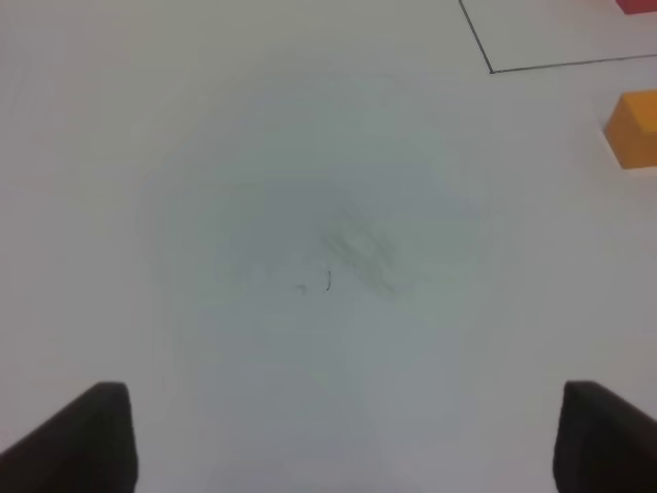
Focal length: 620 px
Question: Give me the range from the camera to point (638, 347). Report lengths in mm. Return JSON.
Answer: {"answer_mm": 354}

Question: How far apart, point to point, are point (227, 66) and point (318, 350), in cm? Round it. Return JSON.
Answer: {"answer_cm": 26}

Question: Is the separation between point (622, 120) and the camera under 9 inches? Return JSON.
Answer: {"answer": false}

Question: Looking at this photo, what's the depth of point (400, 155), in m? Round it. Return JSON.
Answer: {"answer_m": 0.44}

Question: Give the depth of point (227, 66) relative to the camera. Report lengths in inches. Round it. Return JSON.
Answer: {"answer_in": 20}

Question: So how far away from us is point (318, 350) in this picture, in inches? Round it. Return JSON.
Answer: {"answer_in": 14}

